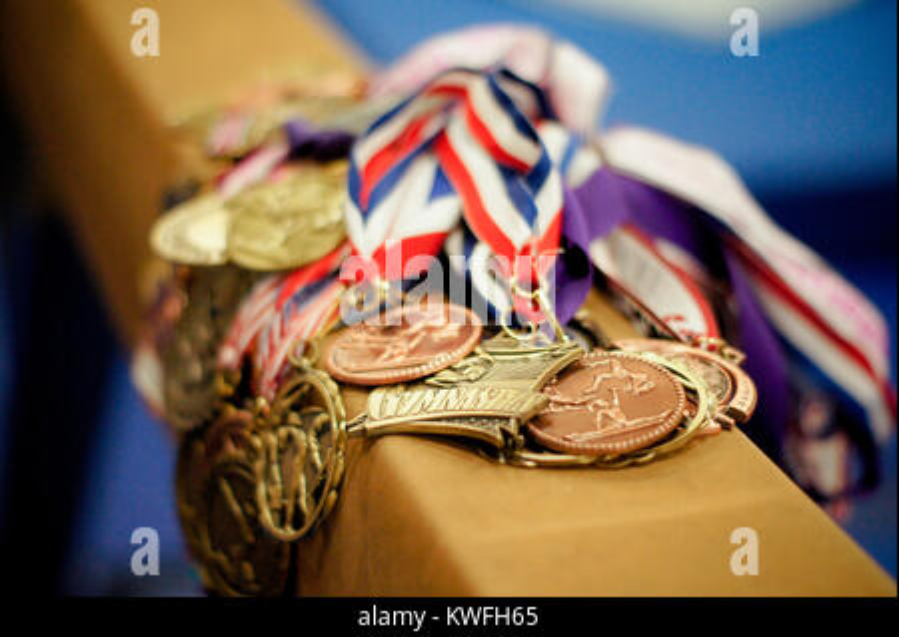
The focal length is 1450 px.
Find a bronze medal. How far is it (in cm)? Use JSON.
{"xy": [402, 344], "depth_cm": 44.8}
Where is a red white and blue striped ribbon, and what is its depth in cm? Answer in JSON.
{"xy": [456, 172], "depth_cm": 50.1}
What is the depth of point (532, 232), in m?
0.473
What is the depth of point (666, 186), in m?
0.520
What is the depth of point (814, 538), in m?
0.385
